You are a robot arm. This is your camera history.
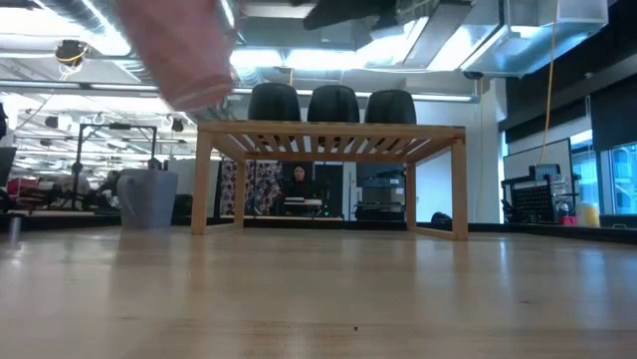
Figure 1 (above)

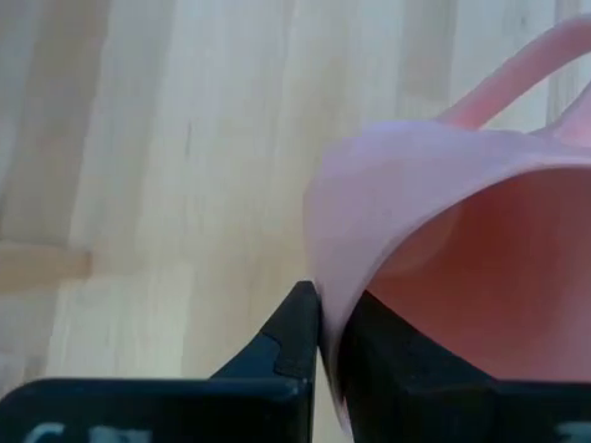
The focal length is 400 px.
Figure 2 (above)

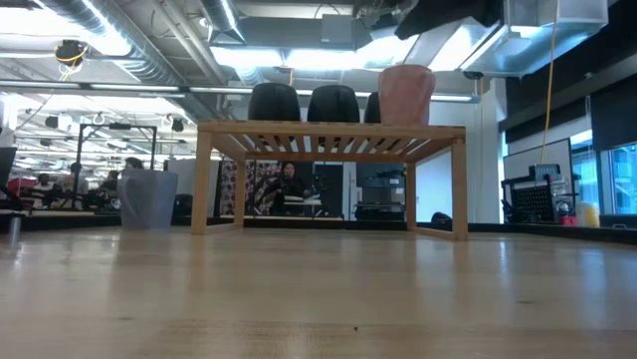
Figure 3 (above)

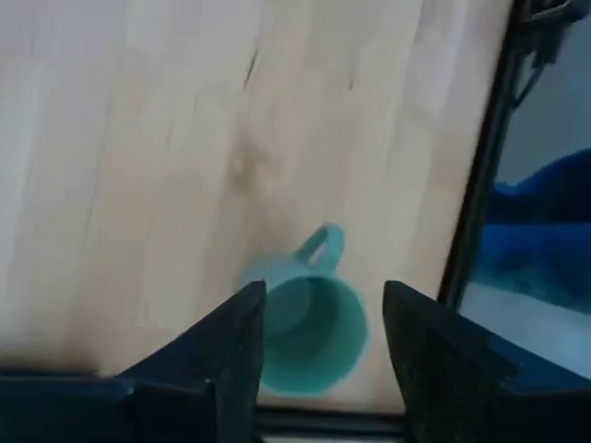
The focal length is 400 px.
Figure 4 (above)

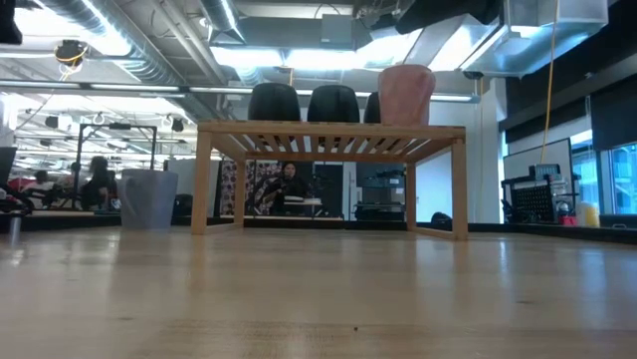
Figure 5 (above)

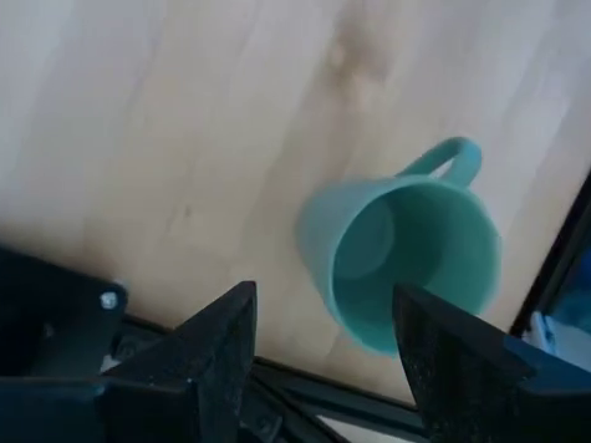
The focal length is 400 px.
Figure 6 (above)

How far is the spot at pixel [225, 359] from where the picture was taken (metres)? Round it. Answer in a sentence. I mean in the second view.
Judging by eye, the spot at pixel [225, 359] is 0.31 m from the camera.
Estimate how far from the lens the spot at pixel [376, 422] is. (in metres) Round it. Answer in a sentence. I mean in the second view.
Seen from the camera, the spot at pixel [376, 422] lies at a depth of 0.07 m.
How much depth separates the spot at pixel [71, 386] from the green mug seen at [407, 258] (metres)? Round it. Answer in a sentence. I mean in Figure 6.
Along the depth axis, the green mug seen at [407, 258] lies beyond the spot at pixel [71, 386] by 0.23 m.
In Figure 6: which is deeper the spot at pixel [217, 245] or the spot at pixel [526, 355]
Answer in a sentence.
Of the spot at pixel [217, 245] and the spot at pixel [526, 355], the one sitting further away is the spot at pixel [217, 245].
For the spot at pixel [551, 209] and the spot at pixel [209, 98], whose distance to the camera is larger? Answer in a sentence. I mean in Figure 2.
For the spot at pixel [551, 209] versus the spot at pixel [209, 98], the deeper object is the spot at pixel [209, 98].
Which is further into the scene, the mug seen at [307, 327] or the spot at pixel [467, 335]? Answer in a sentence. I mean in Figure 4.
Of the two, the mug seen at [307, 327] and the spot at pixel [467, 335], the farther is the mug seen at [307, 327].
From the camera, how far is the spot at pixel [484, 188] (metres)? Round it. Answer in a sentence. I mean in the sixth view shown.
In camera coordinates, the spot at pixel [484, 188] has a depth of 0.31 m.
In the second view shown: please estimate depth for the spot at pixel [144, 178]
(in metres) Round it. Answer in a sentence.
The spot at pixel [144, 178] appears at a camera distance of 0.31 m.
